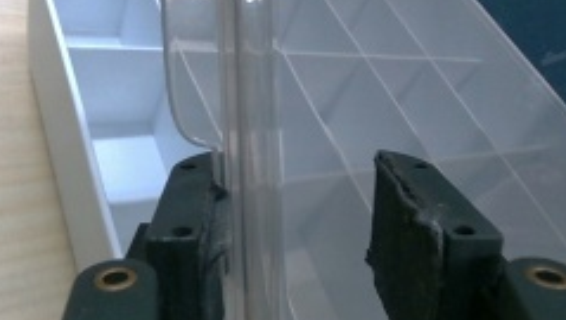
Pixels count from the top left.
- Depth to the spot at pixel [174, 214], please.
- 81 millimetres
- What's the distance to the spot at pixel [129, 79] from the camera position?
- 248 millimetres
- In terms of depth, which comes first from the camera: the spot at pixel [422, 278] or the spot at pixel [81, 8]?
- The spot at pixel [422, 278]
